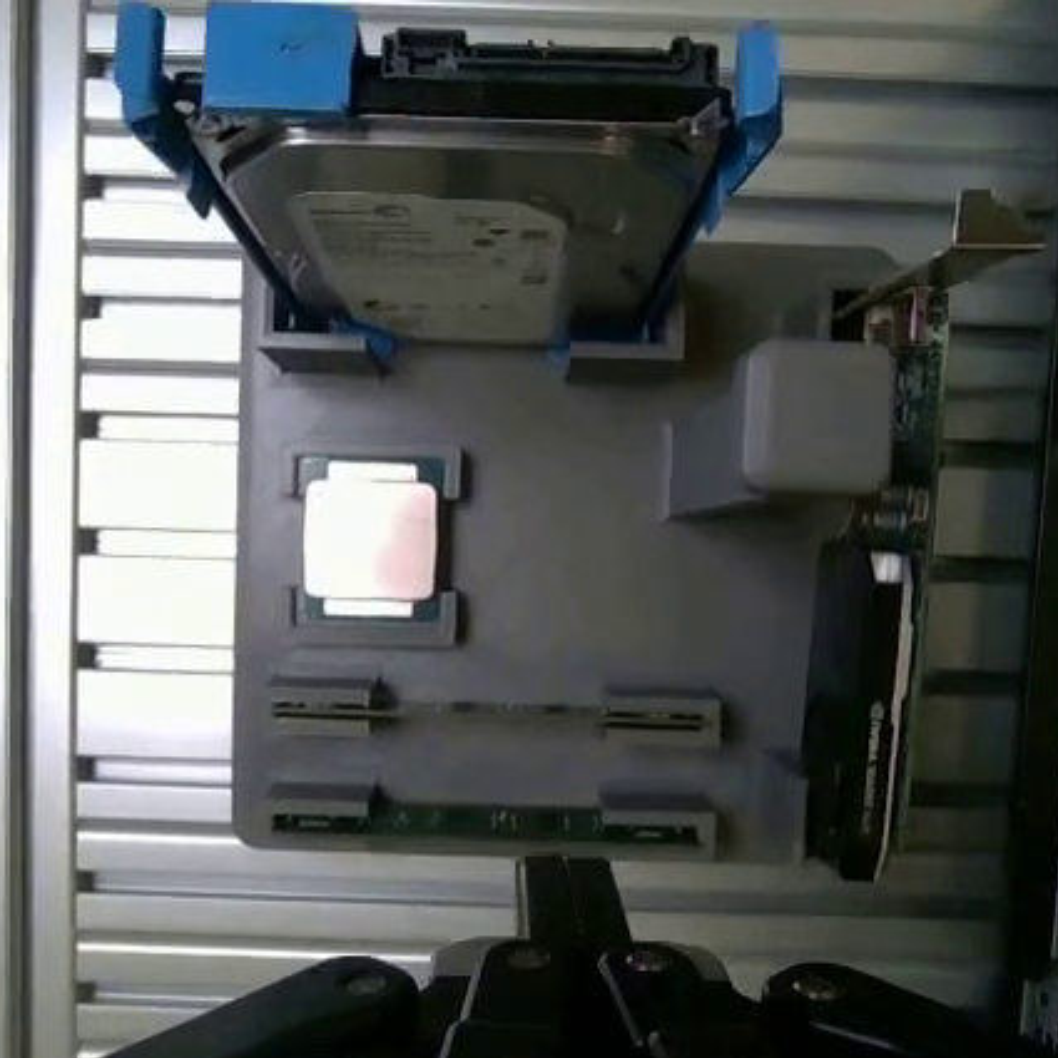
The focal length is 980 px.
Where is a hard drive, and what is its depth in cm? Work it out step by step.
Pixel: (431, 187)
Edge pixels: (171, 164), (733, 190)
Size in pixels = sqrt((733 - 171)^2 + (190 - 164)^2) = 563 px
Physical size: about 11.2 cm
Depth = focal length * physical size / size in pixels = 980 * 11.2 / 563 = 19.5 cm
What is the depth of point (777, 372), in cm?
18.7
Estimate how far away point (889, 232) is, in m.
0.329
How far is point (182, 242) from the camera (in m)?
0.334
